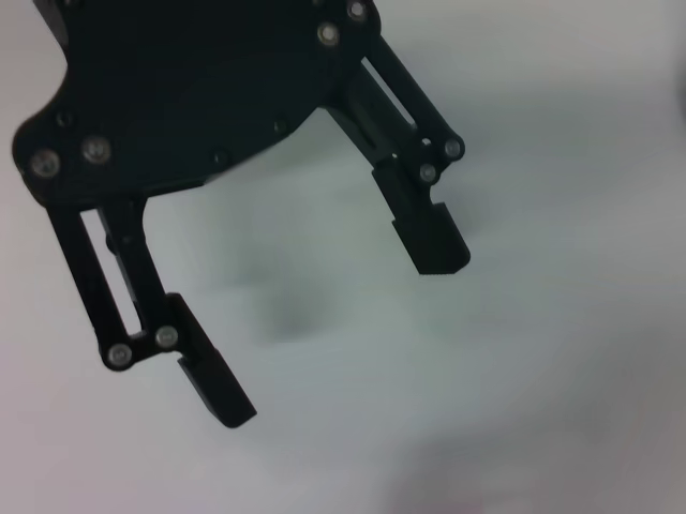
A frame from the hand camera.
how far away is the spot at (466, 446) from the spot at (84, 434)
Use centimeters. 11.7 cm
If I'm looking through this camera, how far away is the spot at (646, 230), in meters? 0.227 m
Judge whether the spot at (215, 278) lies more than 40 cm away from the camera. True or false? false
